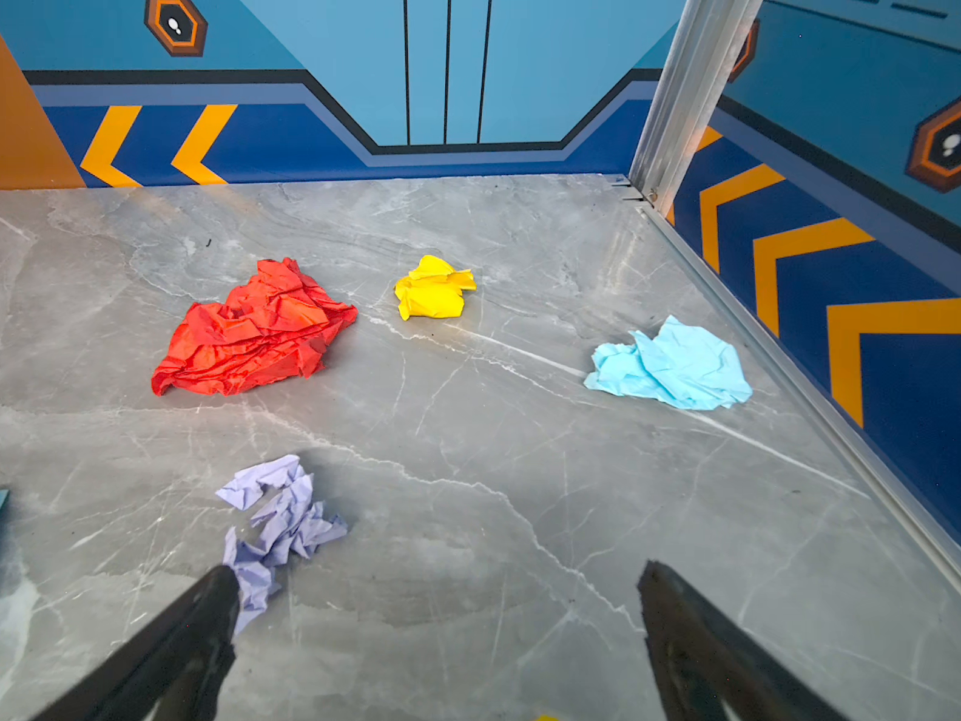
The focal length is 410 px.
**quick check: the big red wad left or right of the tool tip**
left

**Compute the distance along the gripper's forward axis from the finger tips to the big red wad. Give it in inches. Number only.**
5.4

